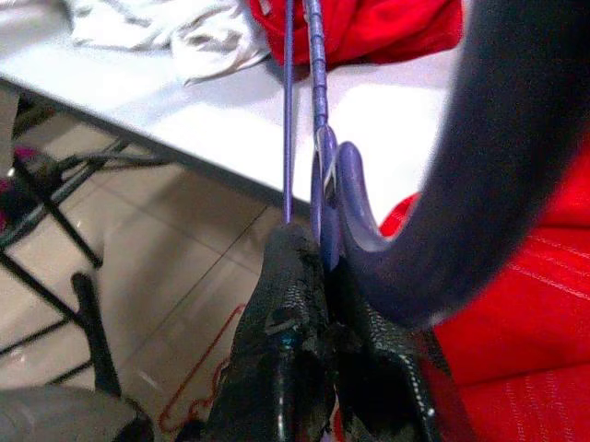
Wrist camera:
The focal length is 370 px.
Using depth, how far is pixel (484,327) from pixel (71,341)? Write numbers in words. one hundred three centimetres
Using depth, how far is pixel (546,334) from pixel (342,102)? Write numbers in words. eighteen centimetres
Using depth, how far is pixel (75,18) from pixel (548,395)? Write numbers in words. forty-four centimetres
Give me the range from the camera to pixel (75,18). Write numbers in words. thirty-four centimetres
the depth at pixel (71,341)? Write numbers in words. ninety-one centimetres
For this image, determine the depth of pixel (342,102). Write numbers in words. twenty-five centimetres
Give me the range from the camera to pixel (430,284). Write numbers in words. six centimetres
